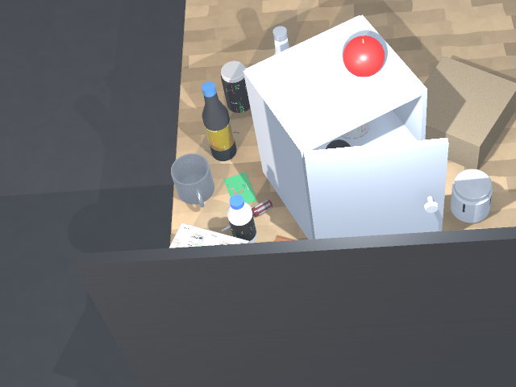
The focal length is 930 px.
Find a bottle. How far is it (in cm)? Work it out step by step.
Location: (241, 219)
Edge pixels: (229, 222), (252, 216)
Apparent size = sqrt((252 - 229)**2 + (222 - 216)**2) = 24 px
Physical size ~ 5.1 cm
Depth = focal length * physical size / apparent size = 930 * 5.1 / 24 = 197.6 cm
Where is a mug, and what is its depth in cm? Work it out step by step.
Location: (193, 179)
Edge pixels: (176, 187), (211, 175)
Apparent size = sqrt((211 - 176)**2 + (187 - 175)**2) = 37 px
Physical size ~ 8.3 cm
Depth = focal length * physical size / apparent size = 930 * 8.3 / 37 = 208.6 cm
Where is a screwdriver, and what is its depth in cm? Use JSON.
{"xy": [259, 210], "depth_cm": 207.2}
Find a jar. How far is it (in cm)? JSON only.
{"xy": [235, 86], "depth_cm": 218.0}
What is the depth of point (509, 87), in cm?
209.1
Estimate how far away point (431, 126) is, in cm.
205.6
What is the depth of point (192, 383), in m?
1.746
